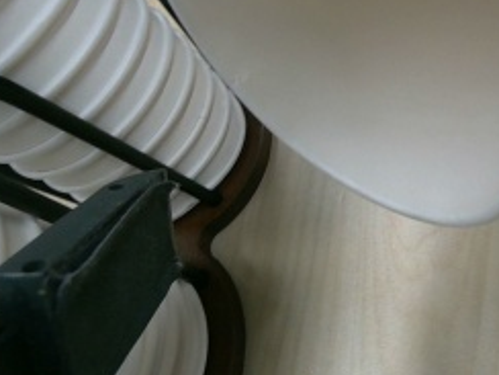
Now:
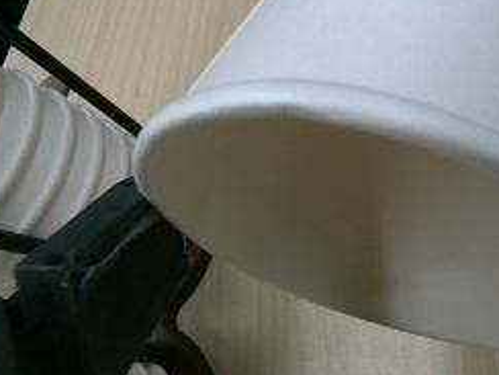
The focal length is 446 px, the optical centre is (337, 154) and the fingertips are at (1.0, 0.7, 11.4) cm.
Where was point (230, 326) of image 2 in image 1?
[265, 261]
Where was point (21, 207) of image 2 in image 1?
[88, 92]
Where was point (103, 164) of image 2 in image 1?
[168, 74]
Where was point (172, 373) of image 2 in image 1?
[203, 296]
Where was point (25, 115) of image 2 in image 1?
[105, 1]
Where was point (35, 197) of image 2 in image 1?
[102, 86]
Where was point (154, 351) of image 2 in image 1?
[187, 269]
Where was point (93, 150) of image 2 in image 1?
[161, 56]
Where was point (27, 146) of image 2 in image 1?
[103, 32]
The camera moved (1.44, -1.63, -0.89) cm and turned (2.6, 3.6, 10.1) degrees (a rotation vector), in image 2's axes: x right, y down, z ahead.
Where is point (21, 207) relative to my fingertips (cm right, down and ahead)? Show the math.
Same point in image 1: (88, 92)
Lens distortion: small
With the camera's turn undone = (88, 92) rotated by (-2.6, -3.6, -10.1) degrees = (45, 159)
Parallax in y = 159 − 207 = -48 px
Pixels from centre = 159 − 154 = 5 px
Depth = (focal length × move down − pixels from centre × move ahead) ÷ parallax = (446 × (-1.63) − 5 × (-0.89)) ÷ (-48) = (-726.98 − (-4.45)) ÷ (-48) = -722.53 ÷ (-48) = 15.1 cm
Right of the camera = (x − centre x) × depth ÷ focal length = (21 − 337) × 15.1 ÷ 446 = -10.7 cm
Down from the camera = (y − centre y) × depth ÷ focal length = (207 − 154) × 15.1 ÷ 446 = 1.8 cm
Offset = (right, down, depth) − fingertips = (-10.7, 1.8, 15.1) − (1.0, 0.7, 11.4) = (-11.7, 1.1, 3.7) cm
Between the fingers? no
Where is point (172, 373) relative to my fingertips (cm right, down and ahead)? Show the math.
Same point in image 1: (203, 296)
Lens distortion: small, but the shift is too small to rely on once the turn is undone
Depth ≈ 19.0 cm
Right of the camera = (x − centre x) × depth ÷ focal length = (172 − 337) × 19.0 ÷ 446 = -7.0 cm
Down from the camera = (y − centre y) × depth ÷ focal length = (373 − 154) × 19.0 ÷ 446 = 9.3 cm
Offset = (right, down, depth) − fingertips = (-7.0, 9.3, 19.0) − (1.0, 0.7, 11.4) = (-8.0, 8.6, 7.6) cm
Between the fingers? no
